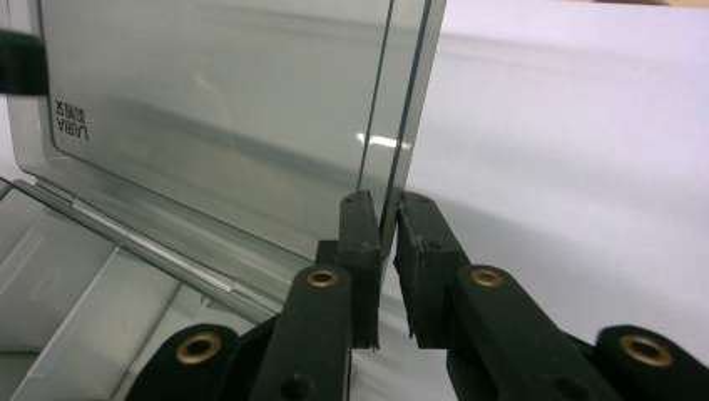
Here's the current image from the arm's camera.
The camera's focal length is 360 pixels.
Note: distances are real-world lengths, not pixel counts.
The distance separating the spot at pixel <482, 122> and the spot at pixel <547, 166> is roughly 35 millimetres.
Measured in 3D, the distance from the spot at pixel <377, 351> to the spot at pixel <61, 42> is 202 millimetres.
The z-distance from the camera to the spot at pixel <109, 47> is 169 millimetres.
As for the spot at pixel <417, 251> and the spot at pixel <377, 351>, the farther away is the spot at pixel <377, 351>.
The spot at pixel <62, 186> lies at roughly 176 millimetres from the camera.
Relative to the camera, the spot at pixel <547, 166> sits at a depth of 154 millimetres.
